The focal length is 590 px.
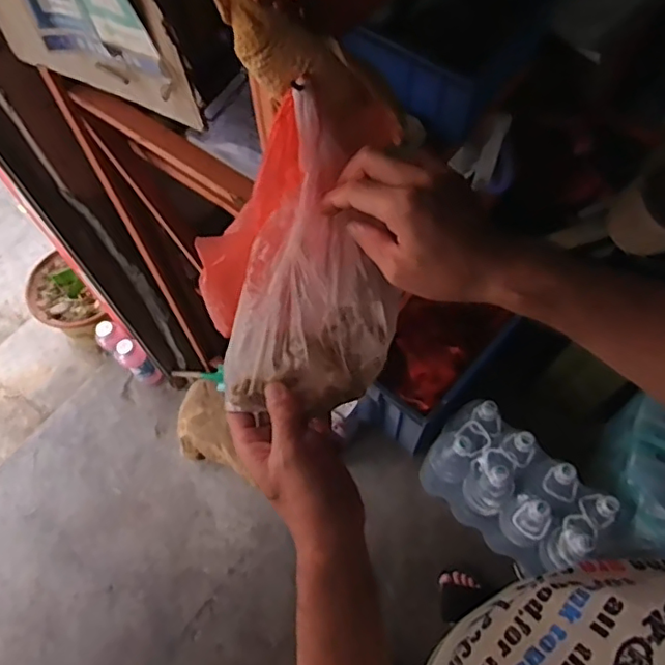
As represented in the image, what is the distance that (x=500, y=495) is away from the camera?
1319 millimetres

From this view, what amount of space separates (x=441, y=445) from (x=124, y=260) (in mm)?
832

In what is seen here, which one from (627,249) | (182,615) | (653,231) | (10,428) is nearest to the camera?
(653,231)

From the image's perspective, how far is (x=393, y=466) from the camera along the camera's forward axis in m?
1.633

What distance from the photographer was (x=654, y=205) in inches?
44.34

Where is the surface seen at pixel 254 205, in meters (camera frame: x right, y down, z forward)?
(-0.061, -0.098, 0.454)

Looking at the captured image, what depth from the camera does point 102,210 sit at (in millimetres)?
1005

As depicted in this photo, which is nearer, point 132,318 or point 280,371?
point 280,371

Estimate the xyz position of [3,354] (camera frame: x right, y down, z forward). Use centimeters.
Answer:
(-114.6, 7.8, 204.2)

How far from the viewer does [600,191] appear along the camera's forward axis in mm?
1649

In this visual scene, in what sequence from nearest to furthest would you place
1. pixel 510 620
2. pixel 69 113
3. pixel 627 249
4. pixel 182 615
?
1. pixel 510 620
2. pixel 69 113
3. pixel 627 249
4. pixel 182 615

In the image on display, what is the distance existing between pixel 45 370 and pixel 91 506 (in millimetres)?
586

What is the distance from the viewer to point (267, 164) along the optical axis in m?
0.439

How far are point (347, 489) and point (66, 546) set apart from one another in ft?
4.639

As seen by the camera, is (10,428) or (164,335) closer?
(164,335)

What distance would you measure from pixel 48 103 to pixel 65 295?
1119 millimetres

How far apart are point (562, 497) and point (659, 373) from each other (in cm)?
100.0

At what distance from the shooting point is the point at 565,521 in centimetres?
127.6

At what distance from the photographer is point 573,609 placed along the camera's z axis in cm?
36.4

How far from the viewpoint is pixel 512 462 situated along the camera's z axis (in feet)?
4.312

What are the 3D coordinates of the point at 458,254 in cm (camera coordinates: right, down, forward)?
(8.5, -5.3, 39.5)

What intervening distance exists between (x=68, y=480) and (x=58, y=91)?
122.4 centimetres

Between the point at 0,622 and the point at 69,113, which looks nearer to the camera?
the point at 69,113
